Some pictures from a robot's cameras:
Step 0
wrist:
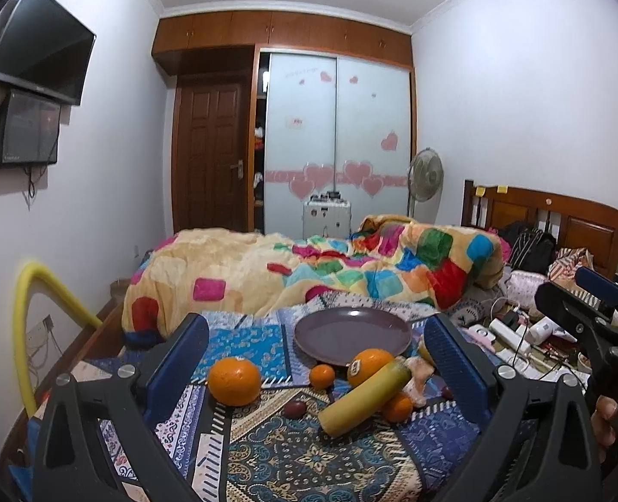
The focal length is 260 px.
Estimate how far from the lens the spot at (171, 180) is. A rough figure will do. 8 ft
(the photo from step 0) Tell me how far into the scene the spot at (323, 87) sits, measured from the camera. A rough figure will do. 7 ft
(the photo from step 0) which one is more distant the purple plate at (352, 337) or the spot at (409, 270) the spot at (409, 270)
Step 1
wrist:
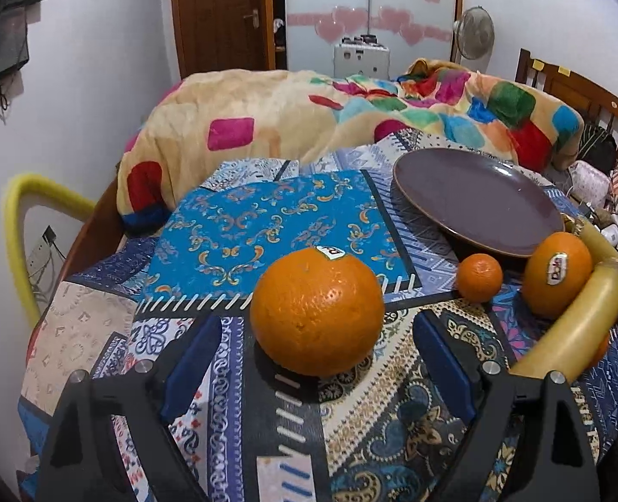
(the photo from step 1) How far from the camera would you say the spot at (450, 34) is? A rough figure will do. 4 ft
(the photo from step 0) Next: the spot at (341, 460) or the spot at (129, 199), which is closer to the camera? the spot at (341, 460)
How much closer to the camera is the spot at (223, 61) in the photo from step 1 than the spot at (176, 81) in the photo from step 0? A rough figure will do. 1 ft
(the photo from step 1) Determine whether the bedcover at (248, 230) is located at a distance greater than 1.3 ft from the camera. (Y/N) N
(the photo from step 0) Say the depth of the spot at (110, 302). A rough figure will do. 5 ft
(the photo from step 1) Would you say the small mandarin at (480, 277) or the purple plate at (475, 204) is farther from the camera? the purple plate
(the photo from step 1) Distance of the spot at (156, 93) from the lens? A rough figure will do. 5 ft
